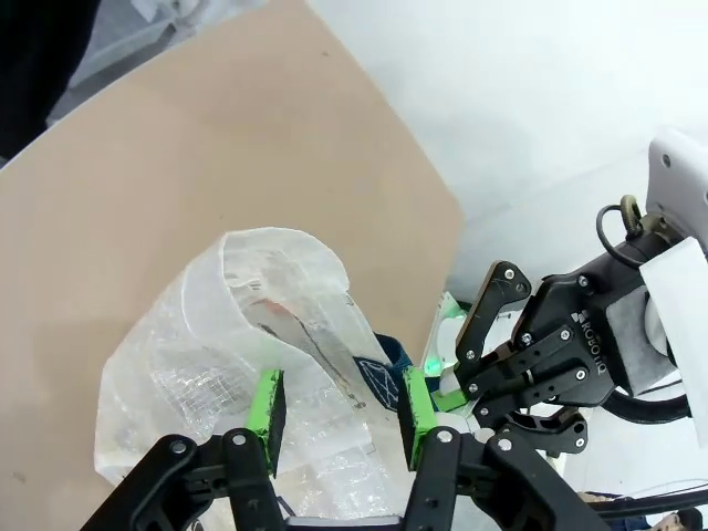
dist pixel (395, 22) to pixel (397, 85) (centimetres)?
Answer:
21.1 centimeters or so.
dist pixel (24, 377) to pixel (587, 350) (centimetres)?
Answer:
40.6 centimeters or so.
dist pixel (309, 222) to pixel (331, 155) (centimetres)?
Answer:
13.2 centimeters or so.
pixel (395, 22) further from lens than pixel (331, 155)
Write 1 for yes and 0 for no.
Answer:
1
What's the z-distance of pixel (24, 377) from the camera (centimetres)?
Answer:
It's roughly 25.5 centimeters from the lens.
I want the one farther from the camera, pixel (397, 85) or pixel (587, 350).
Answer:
It would be pixel (397, 85).
